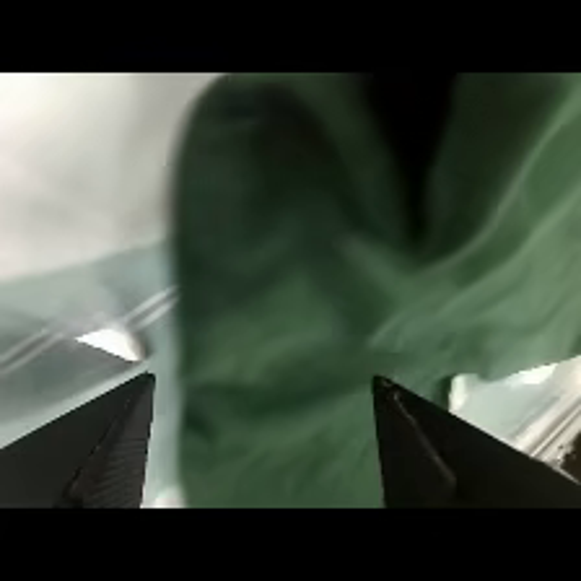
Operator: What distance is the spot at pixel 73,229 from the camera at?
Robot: 0.14 m
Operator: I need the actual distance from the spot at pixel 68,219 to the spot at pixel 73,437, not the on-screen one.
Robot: 0.06 m
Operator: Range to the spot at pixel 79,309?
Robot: 0.15 m
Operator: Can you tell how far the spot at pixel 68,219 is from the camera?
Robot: 0.14 m
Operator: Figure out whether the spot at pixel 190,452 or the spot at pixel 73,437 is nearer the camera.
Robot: the spot at pixel 73,437
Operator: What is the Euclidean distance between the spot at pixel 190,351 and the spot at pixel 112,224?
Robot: 0.05 m
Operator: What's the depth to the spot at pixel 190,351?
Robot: 0.18 m
